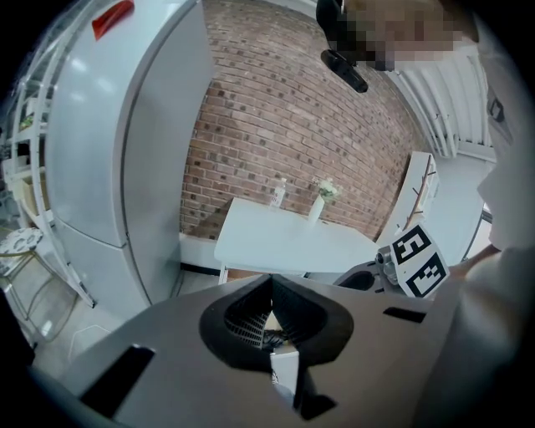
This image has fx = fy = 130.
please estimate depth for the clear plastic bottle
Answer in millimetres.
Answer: About 759 mm.
